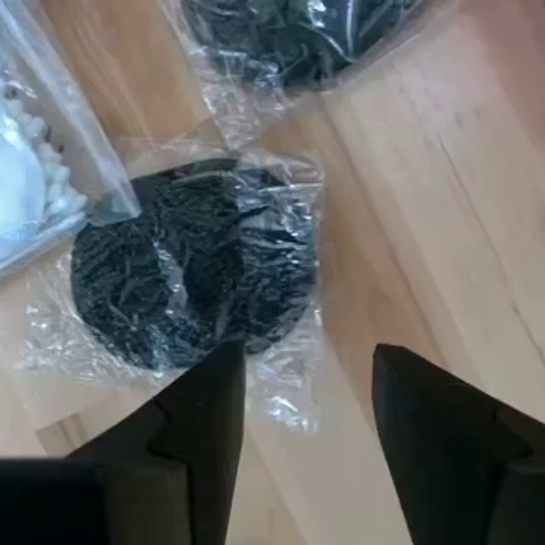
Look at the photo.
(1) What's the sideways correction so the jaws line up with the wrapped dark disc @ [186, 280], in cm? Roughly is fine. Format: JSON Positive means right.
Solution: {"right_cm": -4}
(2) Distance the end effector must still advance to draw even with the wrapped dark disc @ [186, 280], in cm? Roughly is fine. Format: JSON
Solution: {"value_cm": 7}
